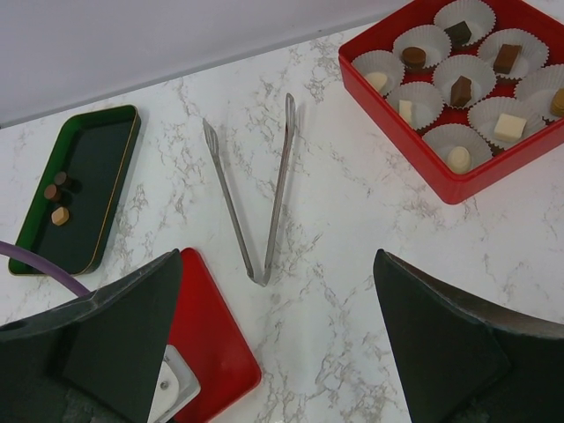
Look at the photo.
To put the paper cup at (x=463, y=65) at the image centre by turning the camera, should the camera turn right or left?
right
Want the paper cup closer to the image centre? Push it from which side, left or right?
right
